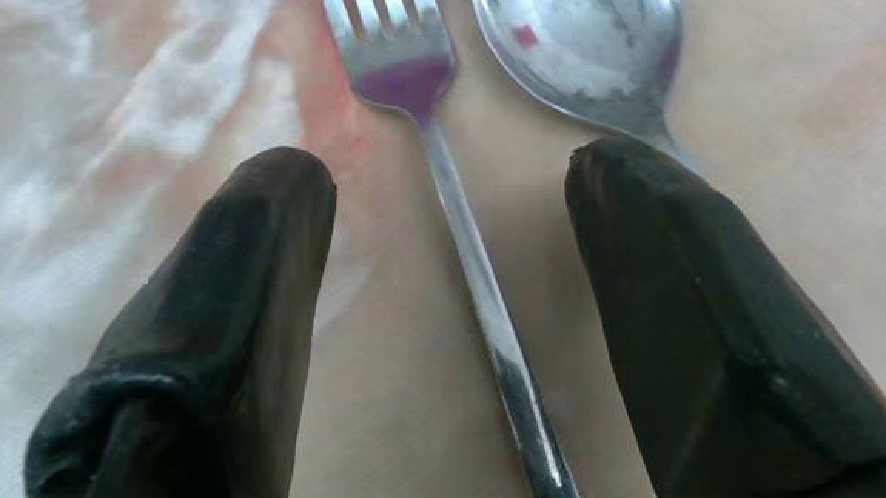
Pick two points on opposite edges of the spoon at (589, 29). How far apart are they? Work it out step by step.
Actual span ≈ 3.8 cm
Edge pixels: (487, 40), (680, 21)
Span in the image = √((680 - 487)² + (40 - 21)²) = 194 px
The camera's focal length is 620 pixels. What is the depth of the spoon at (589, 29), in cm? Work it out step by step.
Depth = focal length × actual span / span in the image = 620 × 3.8 / 194 = 12.1 cm
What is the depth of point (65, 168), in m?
0.136
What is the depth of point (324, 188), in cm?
9.6
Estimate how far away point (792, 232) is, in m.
0.110
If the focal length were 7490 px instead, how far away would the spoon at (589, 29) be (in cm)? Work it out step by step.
Depth = focal length × actual span / span in the image = 7490 × 3.8 / 194 = 146.7 cm
